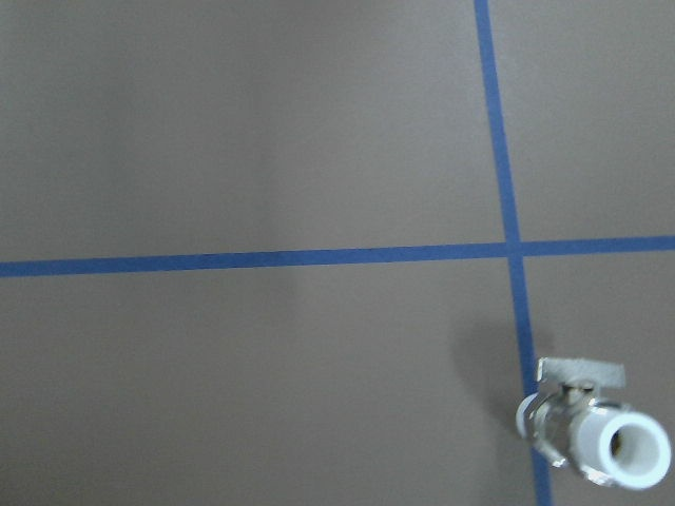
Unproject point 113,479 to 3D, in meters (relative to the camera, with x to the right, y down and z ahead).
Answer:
(-0.146, 0.146, 0.318)

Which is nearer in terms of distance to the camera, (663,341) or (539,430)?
(539,430)

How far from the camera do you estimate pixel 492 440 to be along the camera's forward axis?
1.056ft

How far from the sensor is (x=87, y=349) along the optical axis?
330 mm

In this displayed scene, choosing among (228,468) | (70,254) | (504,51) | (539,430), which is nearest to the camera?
(539,430)

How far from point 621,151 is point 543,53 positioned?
3.65 inches

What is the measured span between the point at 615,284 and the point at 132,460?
1.136 ft

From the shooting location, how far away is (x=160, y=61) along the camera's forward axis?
36.5 centimetres

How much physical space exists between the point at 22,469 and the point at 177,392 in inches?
4.38

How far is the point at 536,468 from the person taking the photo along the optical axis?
12.57 inches

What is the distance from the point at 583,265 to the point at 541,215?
0.045 m

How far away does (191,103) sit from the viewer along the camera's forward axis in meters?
0.359

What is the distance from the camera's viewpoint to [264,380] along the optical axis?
32.8 centimetres

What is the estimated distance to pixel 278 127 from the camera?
1.170ft

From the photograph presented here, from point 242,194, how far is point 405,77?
0.148m

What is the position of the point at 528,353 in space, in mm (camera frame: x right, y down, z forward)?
(129, 67, 331)

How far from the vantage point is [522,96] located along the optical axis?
1.183 feet

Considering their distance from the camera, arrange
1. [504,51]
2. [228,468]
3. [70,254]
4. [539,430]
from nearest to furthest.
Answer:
[539,430]
[228,468]
[70,254]
[504,51]

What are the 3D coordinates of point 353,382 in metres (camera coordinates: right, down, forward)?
(0.011, 0.085, 0.328)

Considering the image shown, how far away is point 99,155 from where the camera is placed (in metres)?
0.352

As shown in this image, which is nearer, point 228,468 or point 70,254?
point 228,468

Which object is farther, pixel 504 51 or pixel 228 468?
pixel 504 51

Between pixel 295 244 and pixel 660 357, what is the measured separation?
26.1 centimetres
